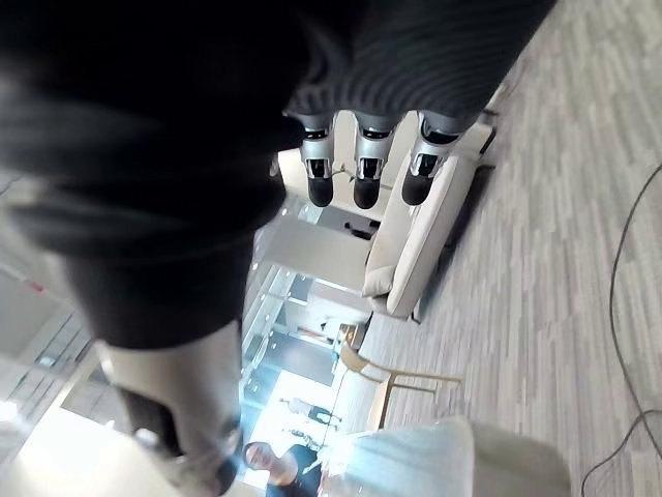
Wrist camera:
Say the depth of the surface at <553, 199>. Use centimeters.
142.4
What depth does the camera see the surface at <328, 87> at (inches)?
2.9
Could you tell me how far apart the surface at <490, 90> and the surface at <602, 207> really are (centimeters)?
139.3
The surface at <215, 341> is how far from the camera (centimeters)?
6.7
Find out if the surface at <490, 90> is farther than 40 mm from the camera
Yep
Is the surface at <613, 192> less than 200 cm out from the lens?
Yep
